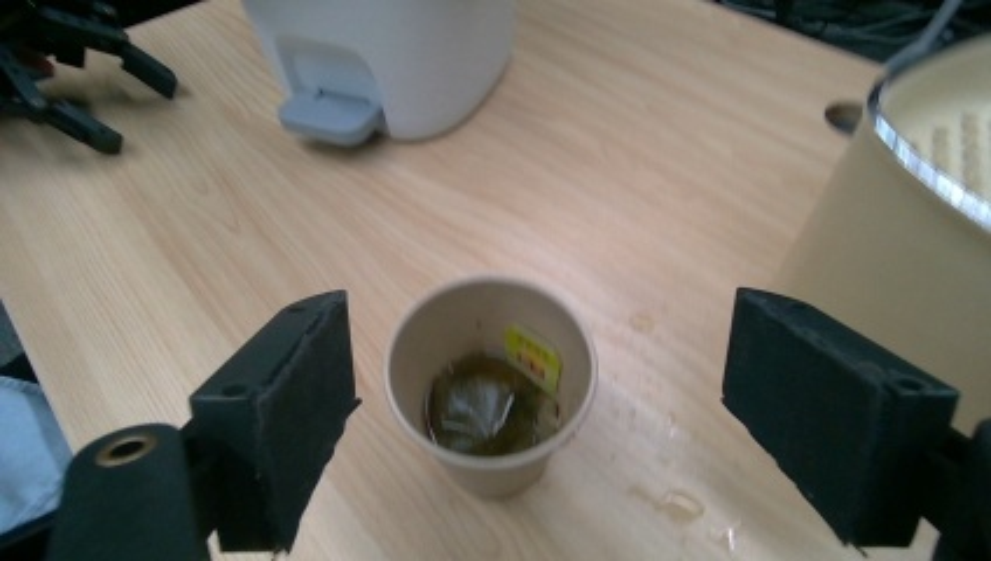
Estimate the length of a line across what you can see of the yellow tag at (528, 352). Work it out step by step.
Actual size: about 2.9 cm
Edge pixels: (505, 332), (558, 378)
Size in pixels = sqrt((558 - 505)^2 + (378 - 332)^2) = 70 px
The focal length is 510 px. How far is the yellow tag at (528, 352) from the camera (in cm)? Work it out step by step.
Depth = focal length * actual size / size in pixels = 510 * 2.9 / 70 = 21.1 cm
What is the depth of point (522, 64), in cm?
43.2
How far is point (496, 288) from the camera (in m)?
0.199
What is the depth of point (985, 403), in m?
0.175
